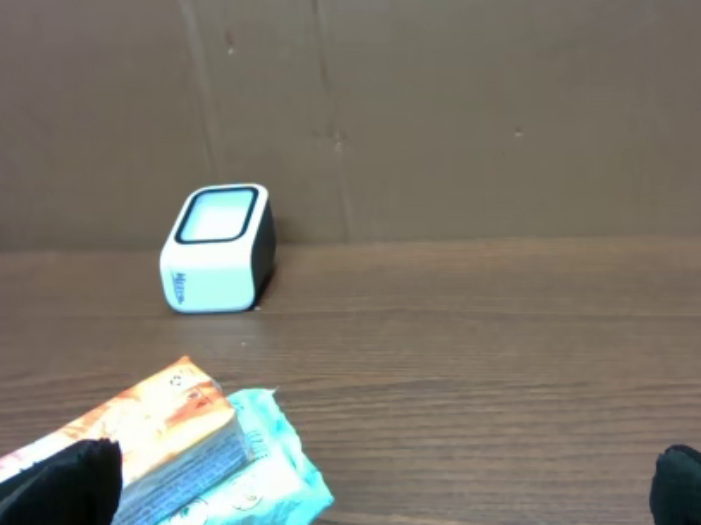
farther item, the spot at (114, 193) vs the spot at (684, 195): the spot at (114, 193)
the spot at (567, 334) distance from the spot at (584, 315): 34 mm
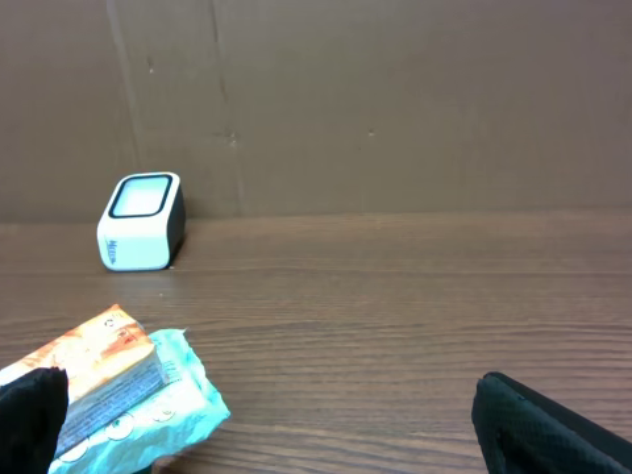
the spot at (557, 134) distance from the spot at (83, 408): 589 mm
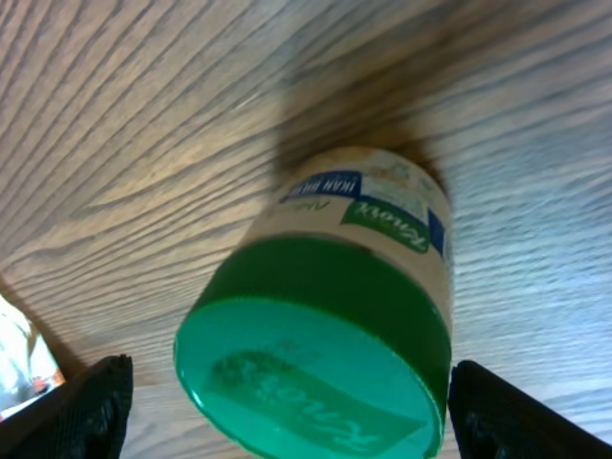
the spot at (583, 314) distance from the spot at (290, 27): 148 mm
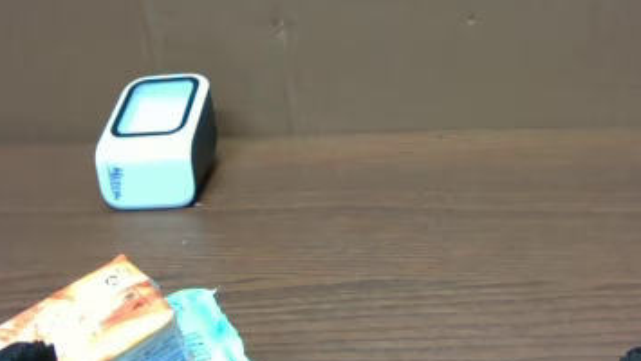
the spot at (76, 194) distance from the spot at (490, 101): 424 mm
